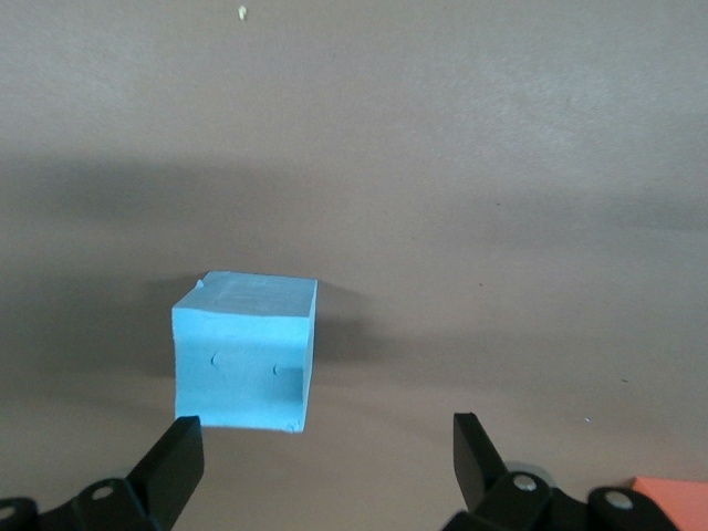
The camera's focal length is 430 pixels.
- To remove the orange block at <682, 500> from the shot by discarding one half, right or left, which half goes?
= right
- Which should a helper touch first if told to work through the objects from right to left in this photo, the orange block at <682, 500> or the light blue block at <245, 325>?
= the orange block
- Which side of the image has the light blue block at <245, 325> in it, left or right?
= left
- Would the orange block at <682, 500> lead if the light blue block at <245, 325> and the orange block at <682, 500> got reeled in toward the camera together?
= no
